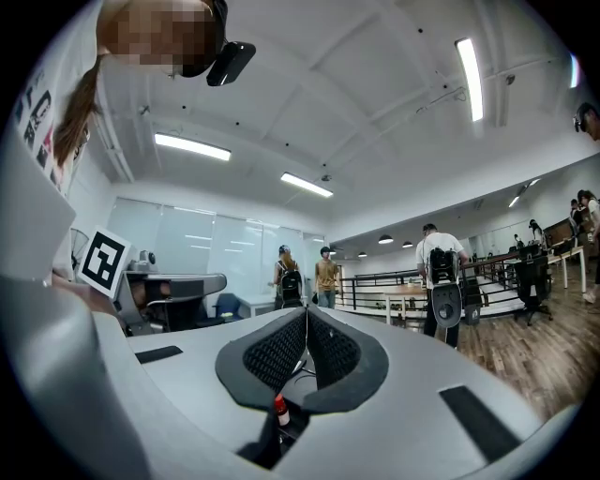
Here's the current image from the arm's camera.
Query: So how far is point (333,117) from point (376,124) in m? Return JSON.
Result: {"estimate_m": 0.85}
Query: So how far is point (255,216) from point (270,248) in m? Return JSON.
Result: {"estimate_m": 0.86}
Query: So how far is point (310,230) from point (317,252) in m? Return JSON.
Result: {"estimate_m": 0.70}
